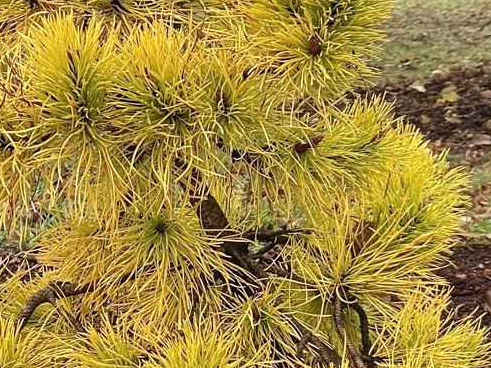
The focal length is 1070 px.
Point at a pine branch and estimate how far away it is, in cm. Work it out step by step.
Position in the image: (49, 298)
Edges: (18, 313), (92, 285)
Size in pixels = √((92 − 18)² + (313 − 285)²) = 79 px
Actual size ≈ 7.4 cm
Depth = focal length × actual size ÷ size in pixels = 1070 × 7.4 ÷ 79 = 100.2 cm
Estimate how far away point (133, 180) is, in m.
0.880
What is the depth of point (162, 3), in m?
0.908
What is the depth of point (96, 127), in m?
0.834
